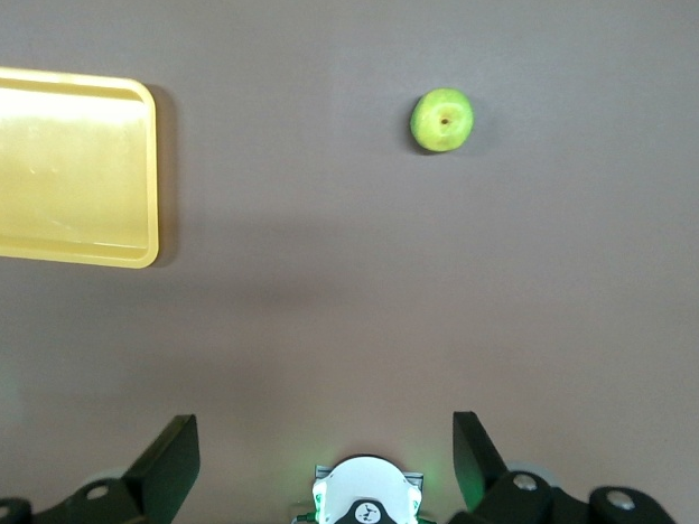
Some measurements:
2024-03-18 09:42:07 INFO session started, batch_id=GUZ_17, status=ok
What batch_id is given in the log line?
GUZ_17
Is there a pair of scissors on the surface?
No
What distance is the spot at pixel (150, 156) from the camera at?
approx. 60.3 centimetres
How much distance separates the camera from the apple located at (441, 119)?
approx. 53.9 centimetres
Is the spot at pixel (512, 409) less than 150 centimetres out from the lens? Answer yes or no.
yes
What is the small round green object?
An apple
Work out how far the spot at pixel (272, 144) is from the camera's viewpoint.
approx. 61.9 centimetres
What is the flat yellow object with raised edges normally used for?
Holding or carrying things
